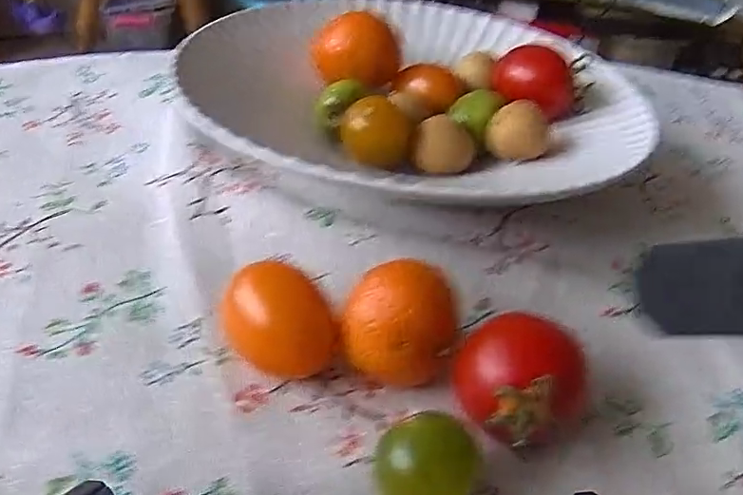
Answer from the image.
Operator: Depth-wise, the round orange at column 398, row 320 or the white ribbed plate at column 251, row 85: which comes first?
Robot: The round orange, I think.
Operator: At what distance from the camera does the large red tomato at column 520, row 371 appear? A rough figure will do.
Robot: I'd say 18 centimeters.
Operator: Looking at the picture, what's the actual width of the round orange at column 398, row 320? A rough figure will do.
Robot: roughly 3 centimeters
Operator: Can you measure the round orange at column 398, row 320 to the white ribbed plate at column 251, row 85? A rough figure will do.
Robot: The distance is about 16 centimeters.
